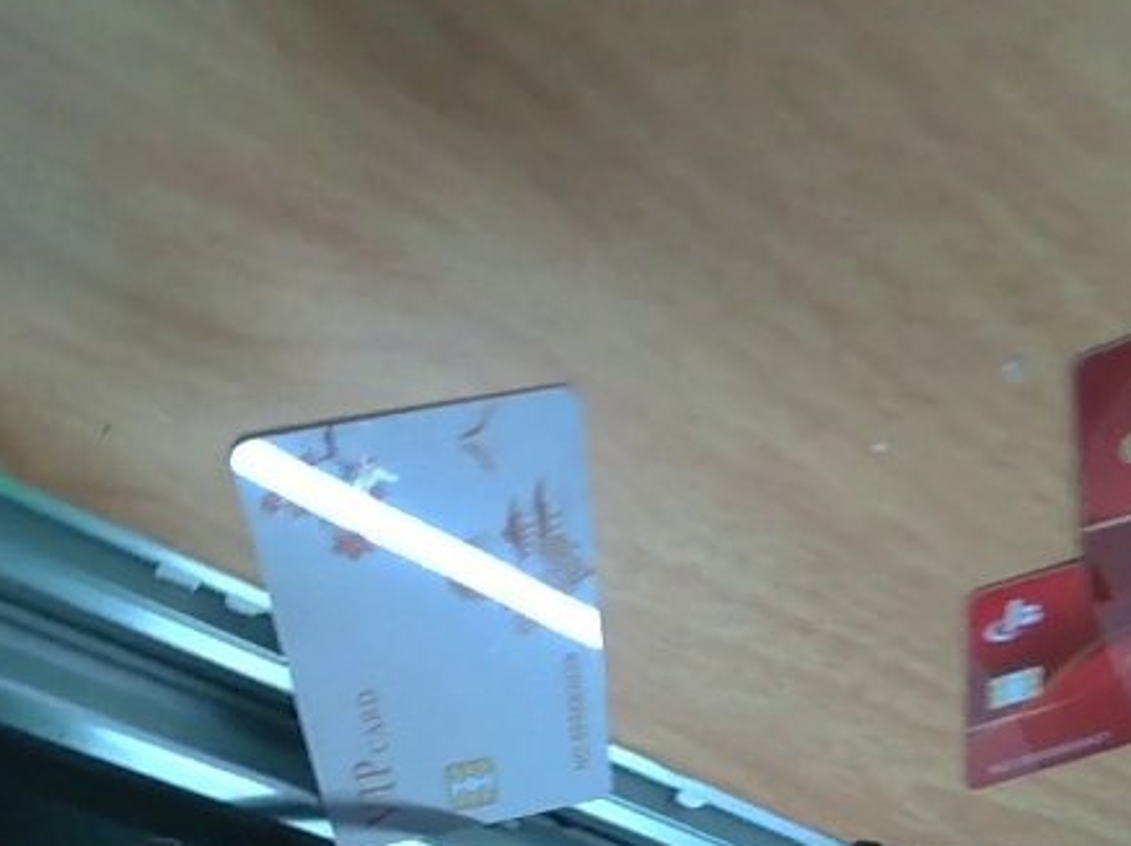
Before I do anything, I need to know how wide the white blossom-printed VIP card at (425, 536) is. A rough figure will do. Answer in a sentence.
The width of the white blossom-printed VIP card at (425, 536) is 5 cm.

